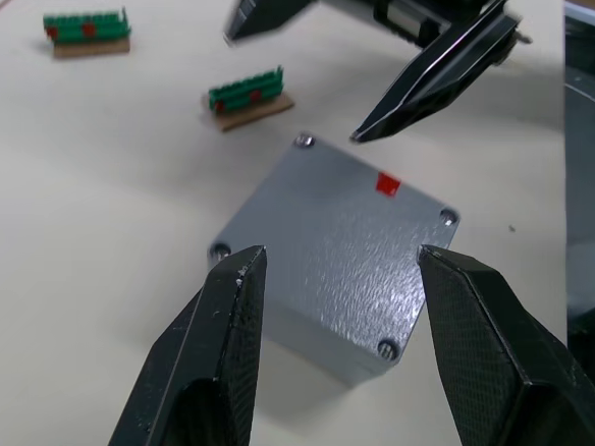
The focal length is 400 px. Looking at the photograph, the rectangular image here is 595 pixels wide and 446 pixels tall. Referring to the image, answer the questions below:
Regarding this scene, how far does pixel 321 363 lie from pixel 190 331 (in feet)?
0.38

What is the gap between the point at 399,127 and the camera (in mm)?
153

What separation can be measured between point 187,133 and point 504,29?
17.1 centimetres

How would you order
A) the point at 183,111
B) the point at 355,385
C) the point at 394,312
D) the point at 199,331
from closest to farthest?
the point at 199,331 → the point at 394,312 → the point at 355,385 → the point at 183,111

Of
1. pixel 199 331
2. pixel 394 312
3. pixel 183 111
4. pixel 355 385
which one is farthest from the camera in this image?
pixel 183 111

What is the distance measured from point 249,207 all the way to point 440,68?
0.09 meters

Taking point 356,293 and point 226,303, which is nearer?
point 226,303

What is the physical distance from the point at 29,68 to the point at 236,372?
0.892 ft

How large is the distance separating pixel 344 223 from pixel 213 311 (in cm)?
9.2

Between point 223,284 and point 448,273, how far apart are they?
44 millimetres

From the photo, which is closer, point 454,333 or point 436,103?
point 454,333

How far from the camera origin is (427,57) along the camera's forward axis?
14.4 cm

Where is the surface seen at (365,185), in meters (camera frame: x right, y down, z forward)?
(0.027, -0.015, 0.162)

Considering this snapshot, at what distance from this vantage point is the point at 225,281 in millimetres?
74

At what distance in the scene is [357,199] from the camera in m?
0.16

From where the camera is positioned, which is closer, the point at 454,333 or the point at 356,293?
the point at 454,333

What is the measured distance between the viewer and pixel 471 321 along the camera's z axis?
0.224 feet

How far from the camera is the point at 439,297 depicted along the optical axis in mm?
87

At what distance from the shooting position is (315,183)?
0.16 meters

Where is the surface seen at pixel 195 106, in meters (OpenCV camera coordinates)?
(-0.064, -0.072, 0.251)

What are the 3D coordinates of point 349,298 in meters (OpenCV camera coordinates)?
(0.018, 0.026, 0.138)

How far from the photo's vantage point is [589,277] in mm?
338

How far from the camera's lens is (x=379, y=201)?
15.9cm
